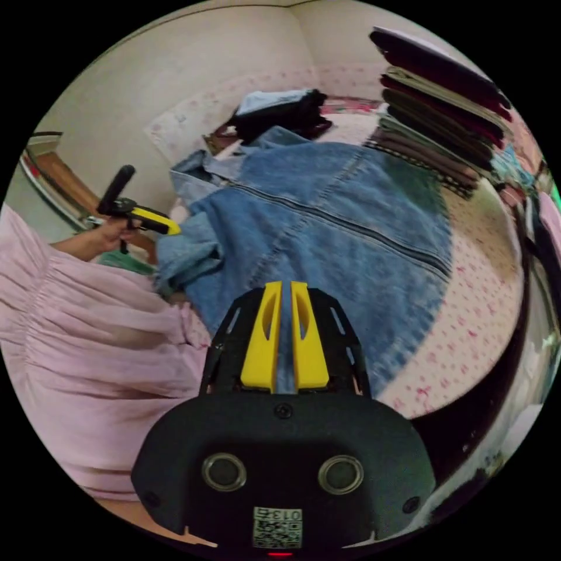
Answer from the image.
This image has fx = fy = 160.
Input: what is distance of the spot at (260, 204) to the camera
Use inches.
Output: 14.4
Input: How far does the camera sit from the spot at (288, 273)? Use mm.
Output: 264
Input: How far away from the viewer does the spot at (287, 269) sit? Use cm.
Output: 26.8
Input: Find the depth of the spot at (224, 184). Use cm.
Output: 45.6
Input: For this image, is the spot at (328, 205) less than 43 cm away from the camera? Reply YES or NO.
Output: YES
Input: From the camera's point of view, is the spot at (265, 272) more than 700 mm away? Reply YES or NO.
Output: NO
